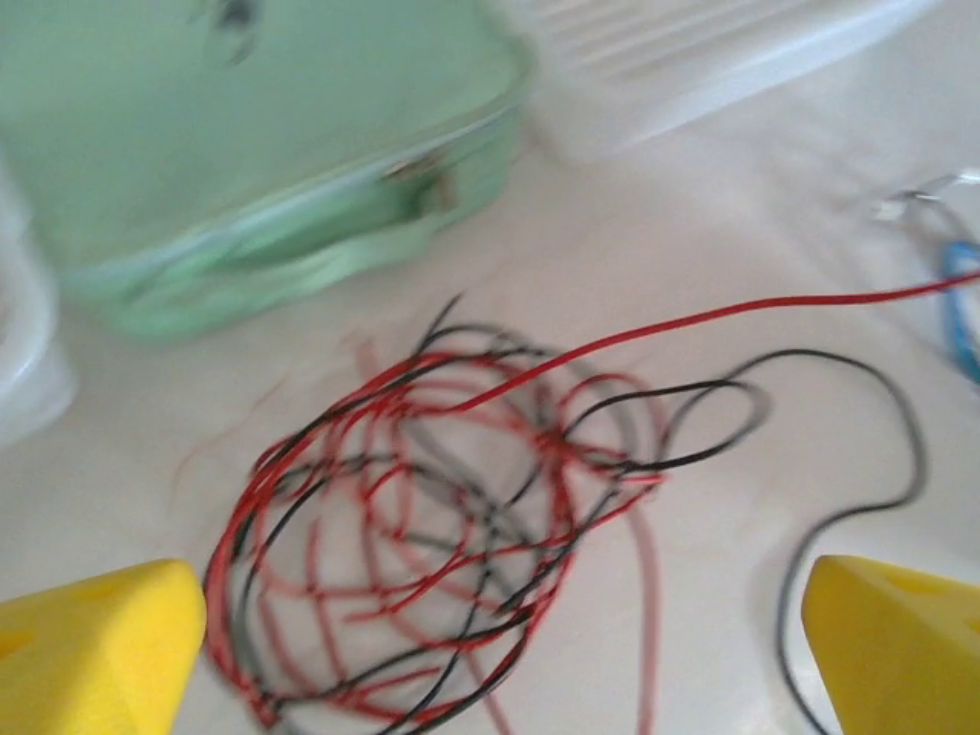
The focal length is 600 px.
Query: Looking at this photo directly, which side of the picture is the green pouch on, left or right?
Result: Left.
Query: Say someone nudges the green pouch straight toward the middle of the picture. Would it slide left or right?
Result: Right.
